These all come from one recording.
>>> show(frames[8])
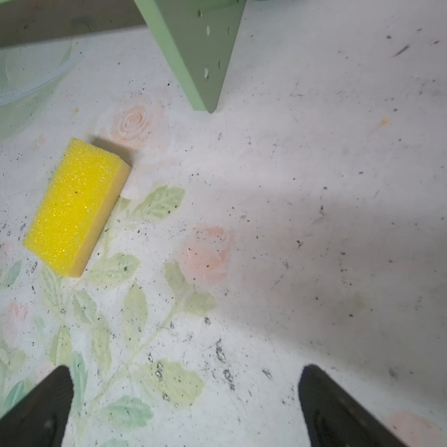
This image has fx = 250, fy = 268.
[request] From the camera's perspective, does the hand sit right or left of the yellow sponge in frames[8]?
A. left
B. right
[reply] B
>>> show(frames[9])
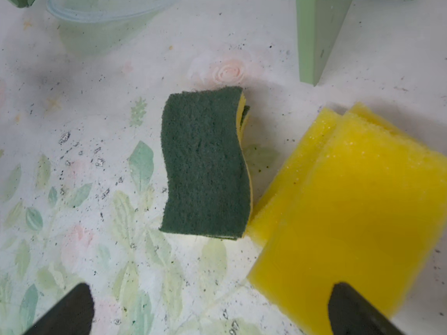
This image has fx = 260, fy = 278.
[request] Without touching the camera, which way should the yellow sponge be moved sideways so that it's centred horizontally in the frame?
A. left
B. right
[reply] A
